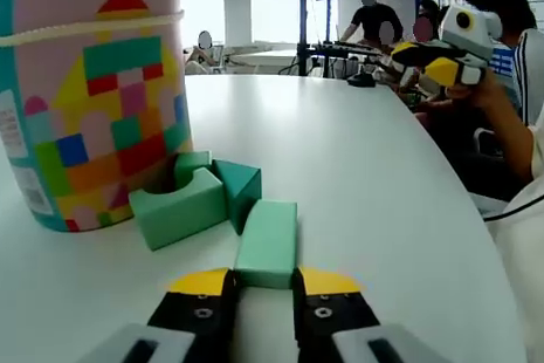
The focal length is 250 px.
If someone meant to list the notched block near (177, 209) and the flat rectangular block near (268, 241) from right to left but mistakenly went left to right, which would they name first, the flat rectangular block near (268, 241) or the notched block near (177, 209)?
The notched block

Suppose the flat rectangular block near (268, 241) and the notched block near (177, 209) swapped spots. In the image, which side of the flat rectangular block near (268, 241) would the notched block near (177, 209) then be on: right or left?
Right

